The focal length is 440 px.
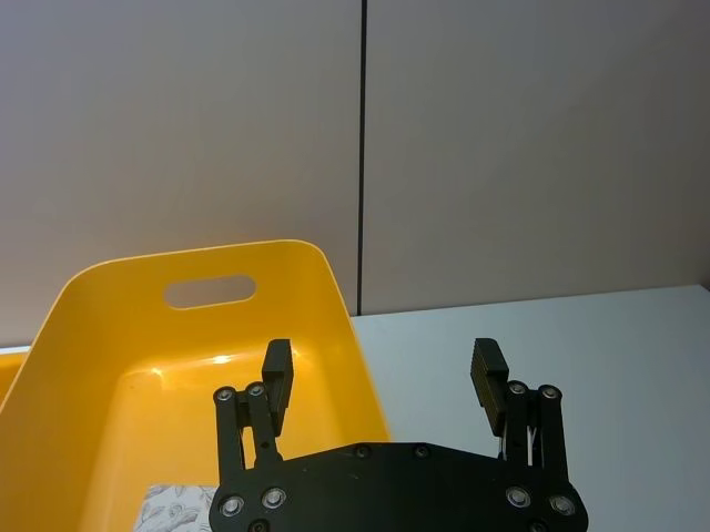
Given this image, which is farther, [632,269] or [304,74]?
[632,269]

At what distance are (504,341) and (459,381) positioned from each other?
0.074 meters

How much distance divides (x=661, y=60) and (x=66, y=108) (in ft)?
1.545

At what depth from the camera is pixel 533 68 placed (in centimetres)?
34.7

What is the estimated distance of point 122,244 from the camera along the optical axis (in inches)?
15.25

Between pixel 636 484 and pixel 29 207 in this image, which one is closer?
pixel 636 484

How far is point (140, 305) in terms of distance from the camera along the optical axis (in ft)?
1.237

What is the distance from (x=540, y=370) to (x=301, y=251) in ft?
0.834

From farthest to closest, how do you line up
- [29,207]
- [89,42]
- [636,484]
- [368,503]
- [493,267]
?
[493,267] → [29,207] → [636,484] → [89,42] → [368,503]

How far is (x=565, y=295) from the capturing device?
506 mm

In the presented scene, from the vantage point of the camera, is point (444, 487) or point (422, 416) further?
point (422, 416)

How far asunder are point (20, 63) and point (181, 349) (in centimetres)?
25.6

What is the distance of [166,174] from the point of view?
35.7 centimetres

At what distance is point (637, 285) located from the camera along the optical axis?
513mm

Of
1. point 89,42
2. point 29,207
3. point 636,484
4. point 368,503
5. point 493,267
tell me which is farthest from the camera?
point 493,267

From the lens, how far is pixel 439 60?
1.098ft

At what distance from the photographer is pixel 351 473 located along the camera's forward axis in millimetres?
110

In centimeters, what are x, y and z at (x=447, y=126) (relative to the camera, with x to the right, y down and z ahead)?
(7.6, -11.8, 36.7)

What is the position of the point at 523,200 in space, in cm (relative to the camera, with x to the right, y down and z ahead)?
(16.1, -6.4, 42.1)

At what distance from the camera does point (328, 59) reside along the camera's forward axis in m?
0.323

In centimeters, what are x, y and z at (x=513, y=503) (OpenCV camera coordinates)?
(3.7, 5.7, 10.4)

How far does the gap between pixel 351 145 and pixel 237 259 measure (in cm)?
13.8

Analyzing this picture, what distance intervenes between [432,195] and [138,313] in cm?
28.4
